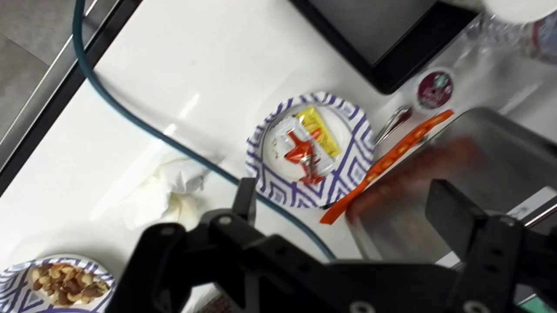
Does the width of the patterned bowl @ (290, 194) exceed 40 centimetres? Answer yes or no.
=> no
